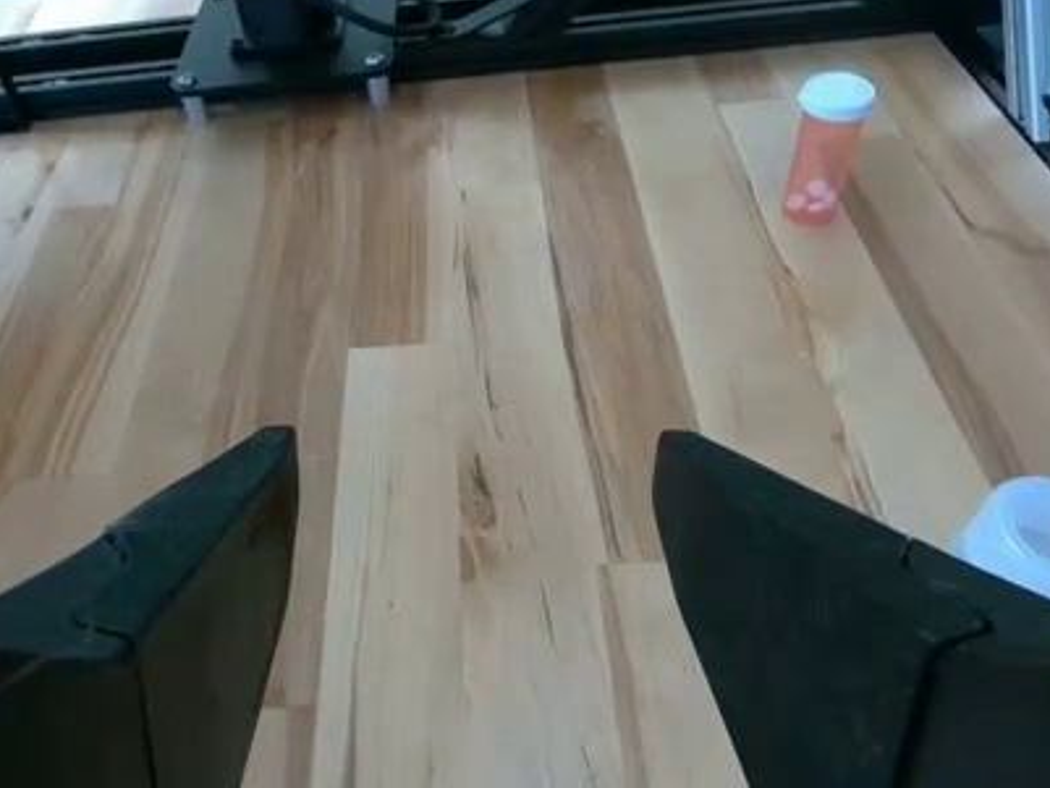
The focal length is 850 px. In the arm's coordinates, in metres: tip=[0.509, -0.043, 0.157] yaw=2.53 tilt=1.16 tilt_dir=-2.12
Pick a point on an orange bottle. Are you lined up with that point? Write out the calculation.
Orange bottle: at (839, 95)
Where the gripper would land if it went straight down: below the picture
Error right in the picture ≈ 0.149 m
Error up in the picture ≈ 0.249 m
Picture right, in the arm's axes = (cos(yaw), sin(yaw)) = (cos(2.53), sin(2.53)) = (-0.819, 0.574)
Picture up, in the arm's axes = (-sin(yaw), cos(yaw)) = (-0.574, -0.819)
Move = error right × picture right + error up × picture up = 0.149 × (-0.819, 0.574) + 0.249 × (-0.574, -0.819) = (-0.265, -0.118) m
Goal = tip + move = (0.509, -0.043) + (-0.265, -0.118) = (0.244, -0.161) m
Length of the move = √((-0.265)² + (-0.118)²) = 0.290 m
Lined up (within 0.02 m)? 0.290 ≥ 0.02, so no
